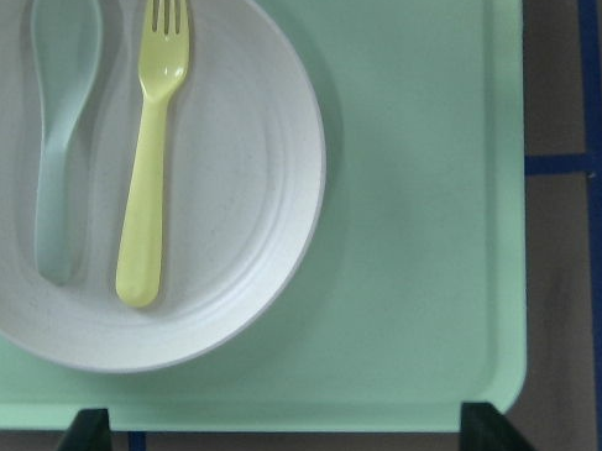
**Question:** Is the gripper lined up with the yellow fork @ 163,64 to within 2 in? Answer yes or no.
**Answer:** No

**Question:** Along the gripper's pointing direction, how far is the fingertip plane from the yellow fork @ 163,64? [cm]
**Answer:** About 13.9 cm

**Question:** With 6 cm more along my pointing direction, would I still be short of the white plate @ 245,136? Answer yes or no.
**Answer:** Yes

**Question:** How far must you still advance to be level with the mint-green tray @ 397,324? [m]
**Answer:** About 0.132 m

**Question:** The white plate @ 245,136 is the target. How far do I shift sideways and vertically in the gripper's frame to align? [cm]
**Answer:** 1.0 cm to the left / 8.2 cm up

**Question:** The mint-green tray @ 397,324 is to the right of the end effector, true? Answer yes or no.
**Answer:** Yes

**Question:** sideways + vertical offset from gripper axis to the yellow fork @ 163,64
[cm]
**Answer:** 5.1 cm to the left / 11.8 cm up

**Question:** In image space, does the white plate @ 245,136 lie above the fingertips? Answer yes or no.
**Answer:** Yes

